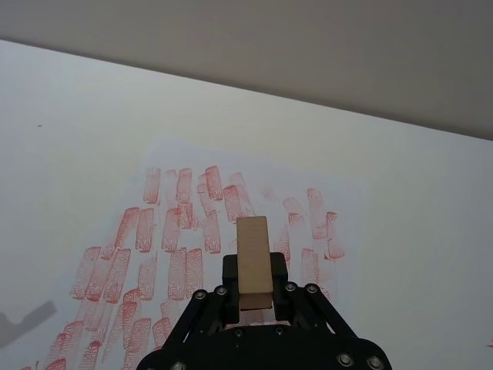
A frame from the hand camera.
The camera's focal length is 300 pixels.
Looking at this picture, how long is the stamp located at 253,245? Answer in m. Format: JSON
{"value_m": 0.049}
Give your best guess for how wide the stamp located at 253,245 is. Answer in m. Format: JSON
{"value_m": 0.017}
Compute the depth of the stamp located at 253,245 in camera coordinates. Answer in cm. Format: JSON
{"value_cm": 16.5}
